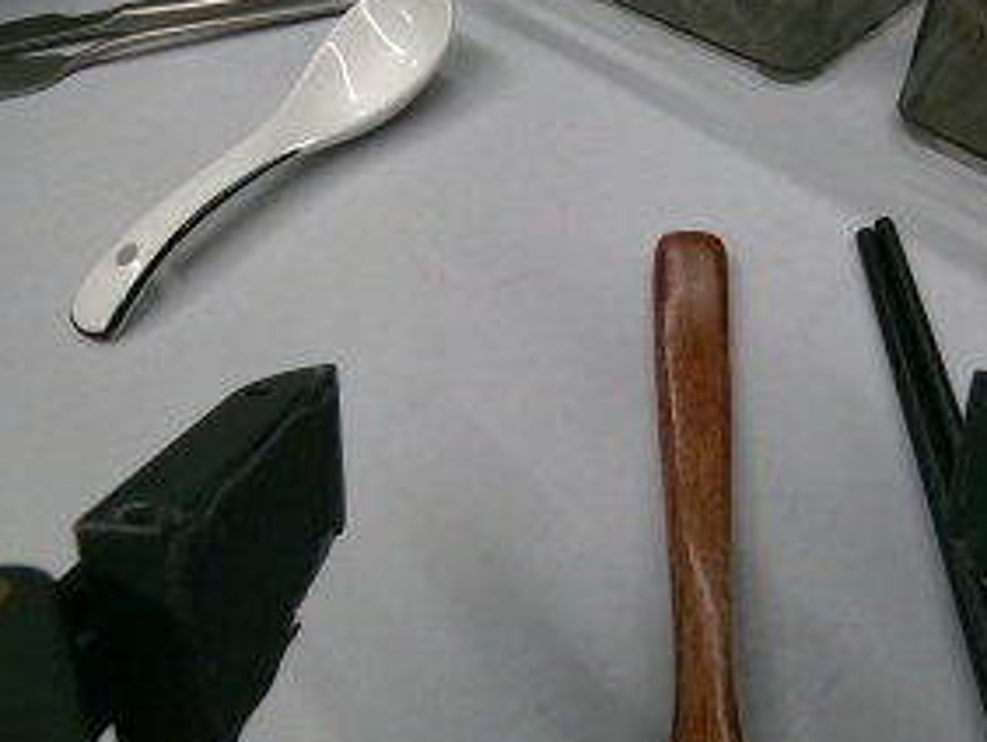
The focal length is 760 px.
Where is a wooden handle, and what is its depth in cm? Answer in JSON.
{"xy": [691, 316], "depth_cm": 15.5}
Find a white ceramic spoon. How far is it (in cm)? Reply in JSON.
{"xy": [376, 57], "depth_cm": 21.5}
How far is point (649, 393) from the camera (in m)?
0.151
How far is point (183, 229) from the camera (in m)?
0.183
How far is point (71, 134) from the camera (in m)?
0.235
